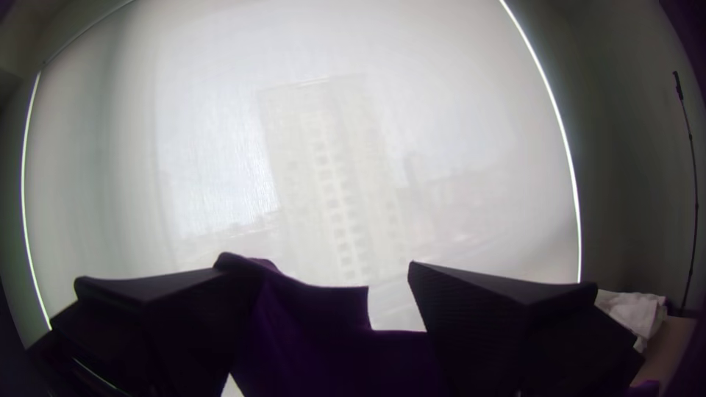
How far does the spot at pixel (x=376, y=133) lie from the point of view of this shot? -> 53.1cm
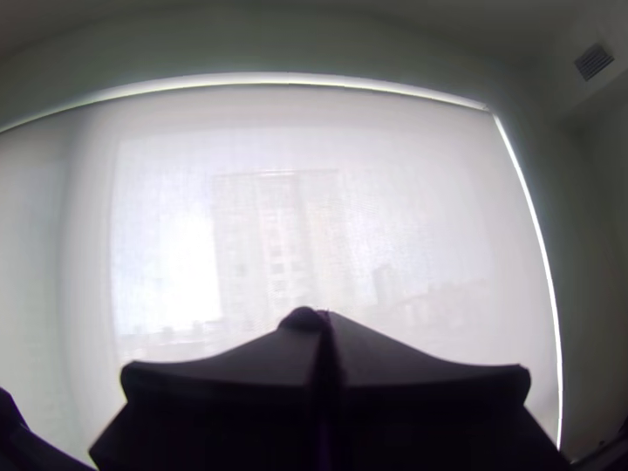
How far does the spot at pixel (x=123, y=259) lie from the point of view of this shot? -> 56.2cm
